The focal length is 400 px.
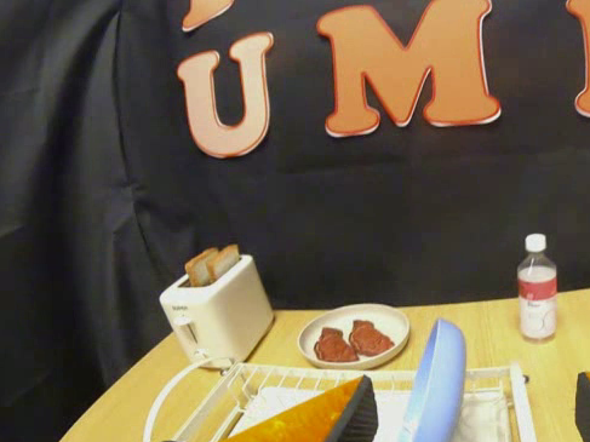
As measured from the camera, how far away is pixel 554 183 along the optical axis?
1.934 ft

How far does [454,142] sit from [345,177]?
223 mm

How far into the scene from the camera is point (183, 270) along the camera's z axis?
3.376 feet

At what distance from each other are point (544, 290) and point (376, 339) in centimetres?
27.4

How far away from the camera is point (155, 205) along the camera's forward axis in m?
1.002

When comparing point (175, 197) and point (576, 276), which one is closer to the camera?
point (576, 276)

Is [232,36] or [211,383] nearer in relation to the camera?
[211,383]

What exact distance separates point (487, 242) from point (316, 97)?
1.516 feet

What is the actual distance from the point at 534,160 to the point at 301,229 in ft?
1.618

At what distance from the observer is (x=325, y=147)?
0.765 m

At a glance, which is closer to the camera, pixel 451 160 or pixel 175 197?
pixel 451 160

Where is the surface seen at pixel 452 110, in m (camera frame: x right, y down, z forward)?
(0.265, -0.227, 0.635)

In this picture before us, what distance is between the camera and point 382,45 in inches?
25.79

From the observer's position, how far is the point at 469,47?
1.928 feet

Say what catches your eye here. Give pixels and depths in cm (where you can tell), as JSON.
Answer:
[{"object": "white cord", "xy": [153, 415]}, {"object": "small bottle", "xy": [536, 290], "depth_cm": 44.2}, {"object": "white toaster", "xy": [217, 309], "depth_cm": 59.5}, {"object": "light blue plate", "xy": [430, 408]}]

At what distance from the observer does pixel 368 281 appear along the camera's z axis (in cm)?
80.8

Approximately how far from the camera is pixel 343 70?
0.701 meters

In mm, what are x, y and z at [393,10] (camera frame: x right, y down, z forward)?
(139, -448, 630)
